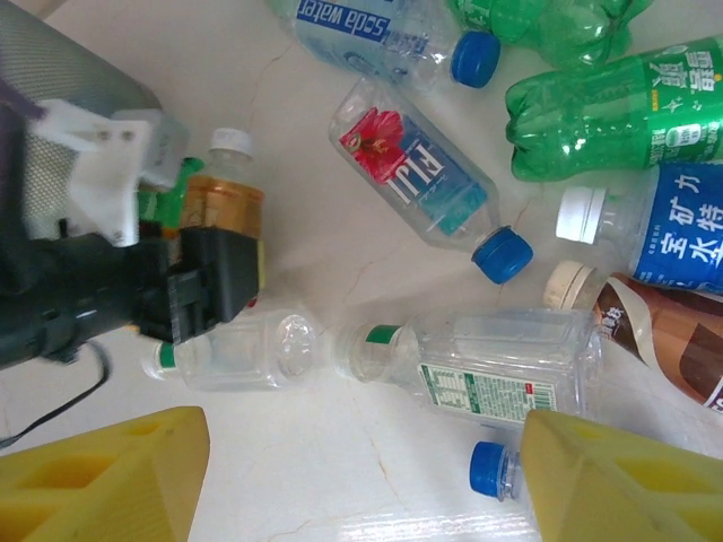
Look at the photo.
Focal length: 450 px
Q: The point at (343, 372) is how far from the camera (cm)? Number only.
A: 33.5
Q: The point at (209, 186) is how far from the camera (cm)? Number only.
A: 34.1
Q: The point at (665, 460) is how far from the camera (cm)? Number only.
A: 7.1
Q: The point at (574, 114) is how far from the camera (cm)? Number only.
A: 23.4
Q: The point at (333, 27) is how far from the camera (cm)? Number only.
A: 30.2
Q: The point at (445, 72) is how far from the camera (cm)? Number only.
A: 30.2
